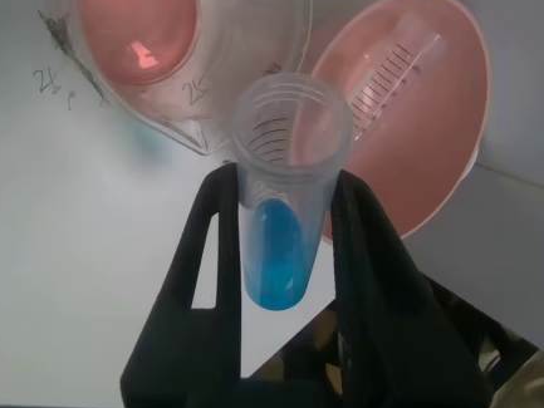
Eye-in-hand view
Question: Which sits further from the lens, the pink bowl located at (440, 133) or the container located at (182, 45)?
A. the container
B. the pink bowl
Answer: B.

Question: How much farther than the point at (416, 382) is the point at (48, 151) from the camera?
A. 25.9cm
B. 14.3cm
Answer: B.

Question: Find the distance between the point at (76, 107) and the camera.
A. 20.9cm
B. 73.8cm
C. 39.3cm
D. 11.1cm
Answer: A.

